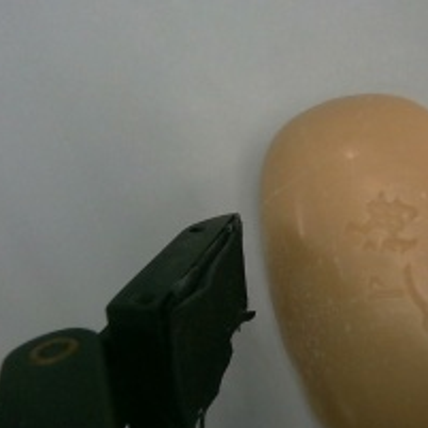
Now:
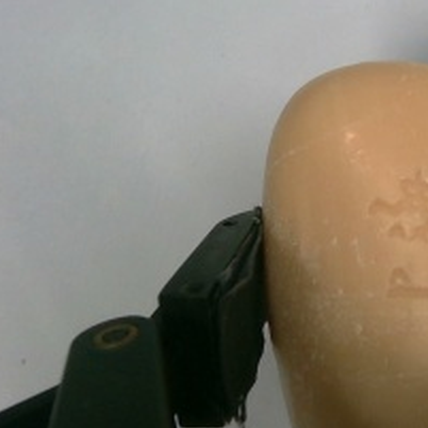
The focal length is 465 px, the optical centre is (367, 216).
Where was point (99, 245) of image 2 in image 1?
[379, 28]
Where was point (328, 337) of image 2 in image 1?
moved
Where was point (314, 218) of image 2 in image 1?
moved
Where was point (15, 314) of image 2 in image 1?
[287, 100]
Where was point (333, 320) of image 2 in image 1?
moved
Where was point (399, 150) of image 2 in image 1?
moved
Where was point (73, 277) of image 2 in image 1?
[351, 63]
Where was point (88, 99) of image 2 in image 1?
out of view
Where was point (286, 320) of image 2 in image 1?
on the gripper
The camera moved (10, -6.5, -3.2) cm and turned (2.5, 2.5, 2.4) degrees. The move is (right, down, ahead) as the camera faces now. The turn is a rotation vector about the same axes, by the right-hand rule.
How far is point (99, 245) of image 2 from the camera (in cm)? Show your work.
In image 1: (379, 28)
Lens distortion: small
Corrected for the turn = (379, 28) rotated by (-2.5, -2.5, -2.4) degrees = (351, 51)
Parallax in x = 351 - 99 = 252 px
Pixels from centre = 351 - 367 = -16 px
Depth = (focal length * move right - pixels from centre * move ahead) / parallax = (465 * 10 - (-16) * (-3.2)) / 252 = (4650 - 51.2) / 252 = 4598.8 / 252 = 18.2 cm
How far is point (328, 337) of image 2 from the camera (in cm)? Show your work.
In image 1: it moved, so can't triangulate
Estimated depth ≈ 7.7 cm
